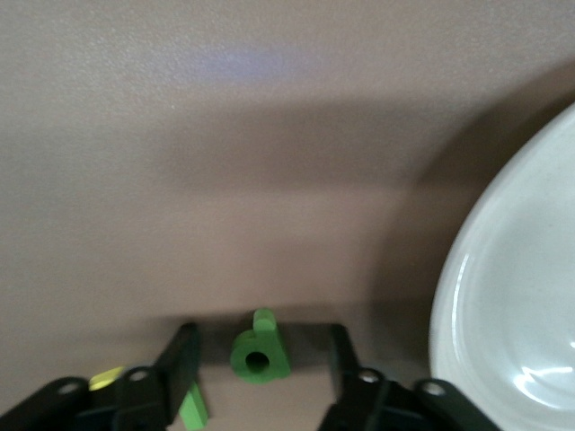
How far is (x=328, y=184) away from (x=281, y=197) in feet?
0.061

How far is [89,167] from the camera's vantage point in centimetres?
13.0

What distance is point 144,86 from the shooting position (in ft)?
0.398

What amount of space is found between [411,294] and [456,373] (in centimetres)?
3.7

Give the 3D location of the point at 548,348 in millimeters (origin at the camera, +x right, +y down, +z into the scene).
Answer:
(115, 59, 153)

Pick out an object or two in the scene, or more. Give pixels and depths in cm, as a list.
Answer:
- beige plate [503,305]: 14.4 cm

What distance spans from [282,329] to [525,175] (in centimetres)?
11.4

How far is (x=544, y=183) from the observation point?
0.128 m

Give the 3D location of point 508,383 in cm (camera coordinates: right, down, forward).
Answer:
(9.8, 7.5, 15.4)

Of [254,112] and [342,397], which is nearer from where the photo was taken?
[342,397]

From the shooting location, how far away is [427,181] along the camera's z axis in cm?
13.3

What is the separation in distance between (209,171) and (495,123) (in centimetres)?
10.7

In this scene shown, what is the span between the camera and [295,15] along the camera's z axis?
0.376 ft

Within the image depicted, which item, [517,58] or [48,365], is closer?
[517,58]

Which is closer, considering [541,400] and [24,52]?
[24,52]

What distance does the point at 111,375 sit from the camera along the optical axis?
0.524 feet

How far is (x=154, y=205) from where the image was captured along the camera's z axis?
13.6cm

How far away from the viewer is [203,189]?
134 millimetres
